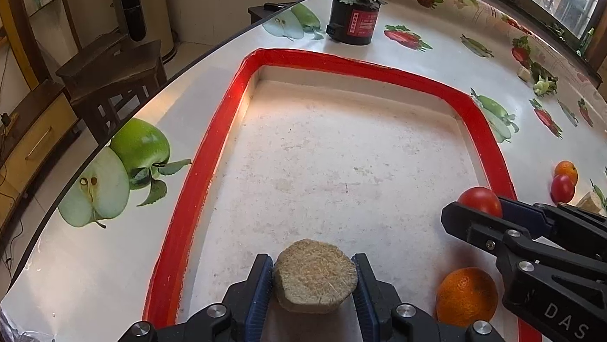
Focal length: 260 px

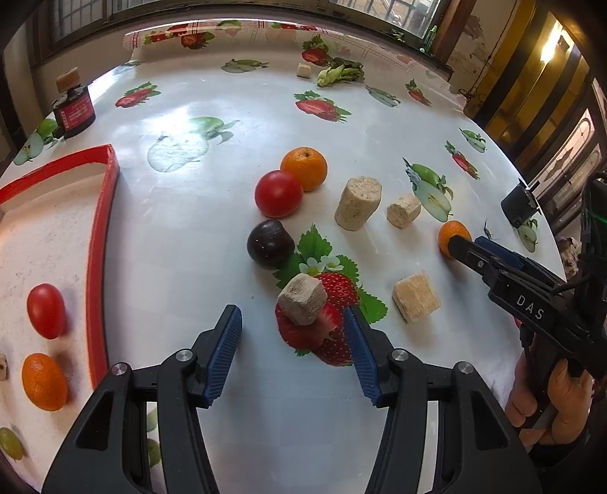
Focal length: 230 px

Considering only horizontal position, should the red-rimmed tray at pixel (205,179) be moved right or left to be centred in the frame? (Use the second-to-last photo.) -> right
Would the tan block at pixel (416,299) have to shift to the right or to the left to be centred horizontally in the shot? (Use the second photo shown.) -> left
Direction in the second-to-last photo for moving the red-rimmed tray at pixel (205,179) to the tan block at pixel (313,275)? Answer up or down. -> down
